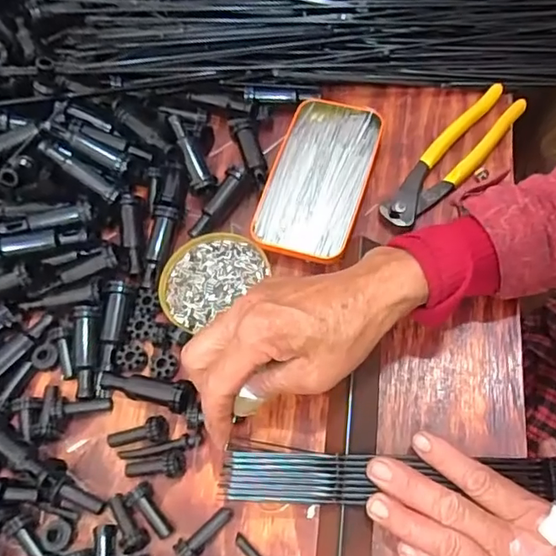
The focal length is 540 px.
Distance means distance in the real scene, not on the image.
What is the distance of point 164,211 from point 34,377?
0.508 ft

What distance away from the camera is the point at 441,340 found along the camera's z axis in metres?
0.39

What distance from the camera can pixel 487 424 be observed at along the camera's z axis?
35.5 cm

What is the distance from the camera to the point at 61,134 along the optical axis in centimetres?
46.4

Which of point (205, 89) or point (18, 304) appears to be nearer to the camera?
point (18, 304)

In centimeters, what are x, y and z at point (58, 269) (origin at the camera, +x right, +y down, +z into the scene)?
(-16.5, -0.5, 45.5)

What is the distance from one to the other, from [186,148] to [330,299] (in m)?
0.21

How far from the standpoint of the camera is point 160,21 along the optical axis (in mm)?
508

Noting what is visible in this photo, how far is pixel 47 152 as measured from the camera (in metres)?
0.46

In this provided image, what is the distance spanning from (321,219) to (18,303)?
9.37 inches

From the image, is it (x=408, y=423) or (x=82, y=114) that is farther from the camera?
(x=82, y=114)

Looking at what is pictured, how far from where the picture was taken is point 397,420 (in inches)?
14.34

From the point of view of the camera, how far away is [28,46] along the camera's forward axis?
0.53 meters

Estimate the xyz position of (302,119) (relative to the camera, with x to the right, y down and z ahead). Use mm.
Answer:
(24, -134, 473)

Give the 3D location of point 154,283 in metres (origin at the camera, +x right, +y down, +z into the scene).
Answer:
(-0.091, 0.006, 0.438)

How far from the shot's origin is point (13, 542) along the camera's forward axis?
0.38m

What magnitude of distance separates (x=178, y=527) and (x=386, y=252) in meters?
0.23

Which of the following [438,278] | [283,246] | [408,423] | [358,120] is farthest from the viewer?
[358,120]

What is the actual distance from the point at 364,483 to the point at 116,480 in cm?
17.1

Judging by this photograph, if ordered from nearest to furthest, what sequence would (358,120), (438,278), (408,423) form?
(438,278) → (408,423) → (358,120)

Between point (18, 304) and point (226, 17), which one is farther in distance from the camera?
point (226, 17)

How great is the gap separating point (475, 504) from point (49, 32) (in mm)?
537

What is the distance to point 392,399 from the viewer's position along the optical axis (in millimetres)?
371
